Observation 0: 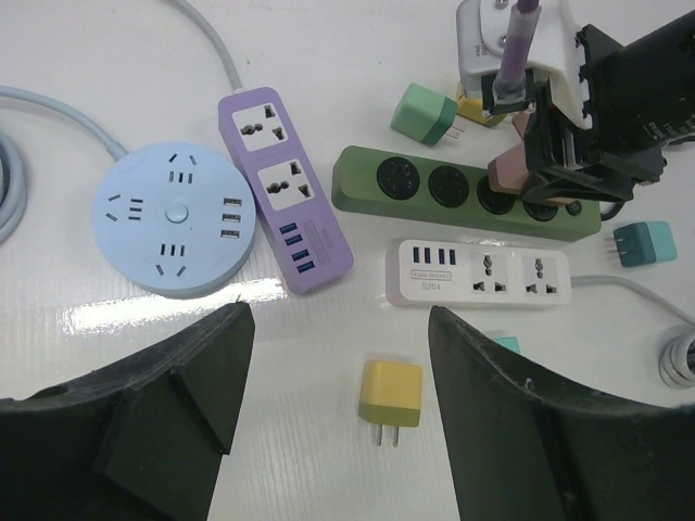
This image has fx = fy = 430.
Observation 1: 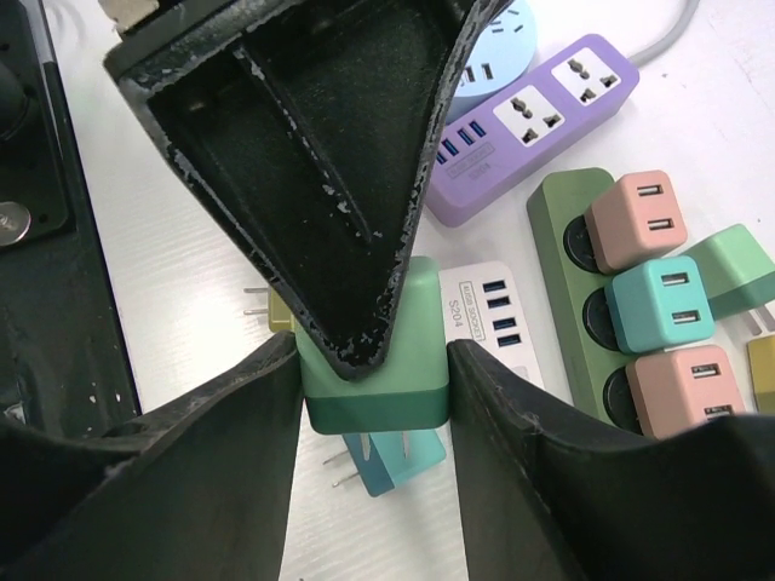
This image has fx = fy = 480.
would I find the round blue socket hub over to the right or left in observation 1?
right

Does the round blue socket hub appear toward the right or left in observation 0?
left

